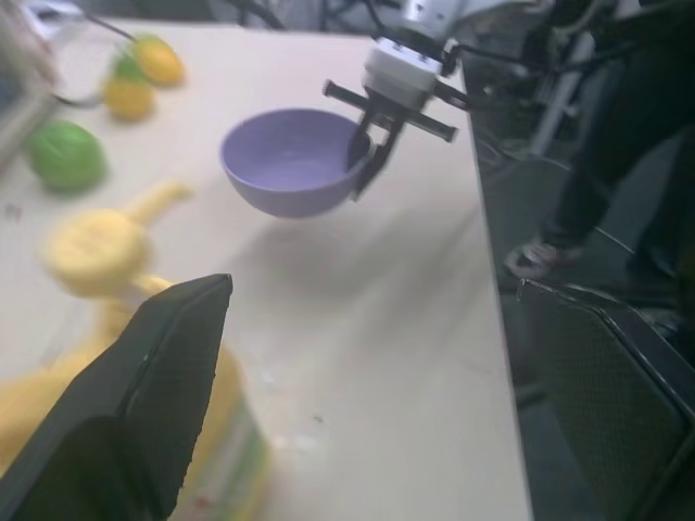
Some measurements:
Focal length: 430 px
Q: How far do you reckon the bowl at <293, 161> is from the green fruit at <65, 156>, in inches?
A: 9.4 in
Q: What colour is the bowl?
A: The bowl is purple.
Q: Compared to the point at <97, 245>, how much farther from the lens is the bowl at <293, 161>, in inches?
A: 10.1 in
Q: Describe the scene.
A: A robot gripper holds a bowl above a pale table, with a yellow object in the blurry foreground and green and yellow fruit-like items at the left. Dark gripper fingers frame the lower part of the view. A person's legs and shoe can be seen on the dark floor to the right.
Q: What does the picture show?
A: It shows a robot gripper holding a bowl over a table with several colourful objects on it.
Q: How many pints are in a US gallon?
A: There are eight pints in a US gallon.
